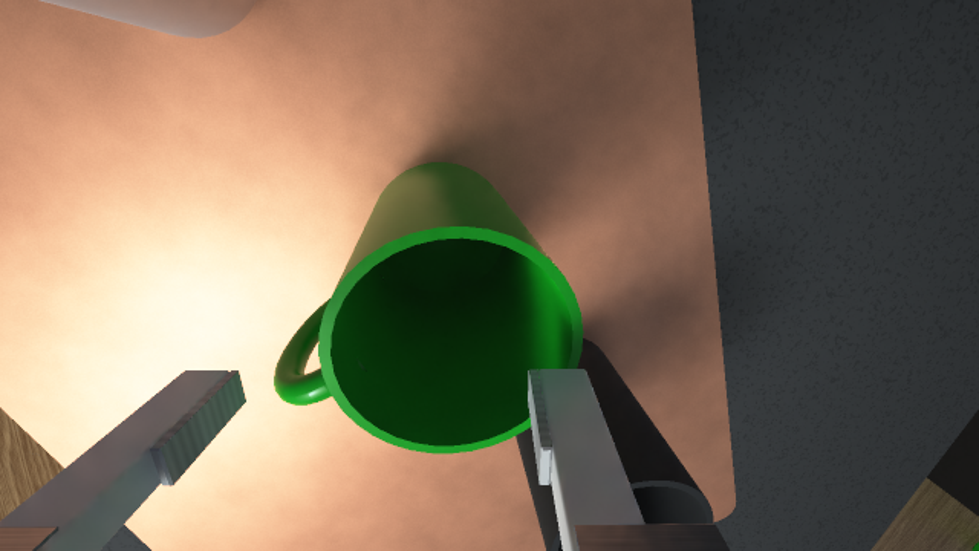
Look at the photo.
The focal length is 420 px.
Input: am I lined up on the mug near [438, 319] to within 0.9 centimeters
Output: No.
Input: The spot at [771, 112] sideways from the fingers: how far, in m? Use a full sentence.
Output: Seen from the wrist camera, the spot at [771, 112] is offset from the fingertips by 0.176 meters right.
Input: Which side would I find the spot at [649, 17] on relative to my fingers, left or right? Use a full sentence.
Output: With respect to the fingers, the spot at [649, 17] is located on the right.
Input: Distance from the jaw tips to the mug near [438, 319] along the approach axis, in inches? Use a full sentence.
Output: In the pointing direction, the distance still to close between the jaws and the mug near [438, 319] is 3.1 inches.
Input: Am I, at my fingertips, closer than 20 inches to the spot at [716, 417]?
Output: Yes.
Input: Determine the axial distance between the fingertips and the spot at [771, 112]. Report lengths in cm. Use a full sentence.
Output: The axial distance from the jaws to the spot at [771, 112] is 13.4 centimeters.
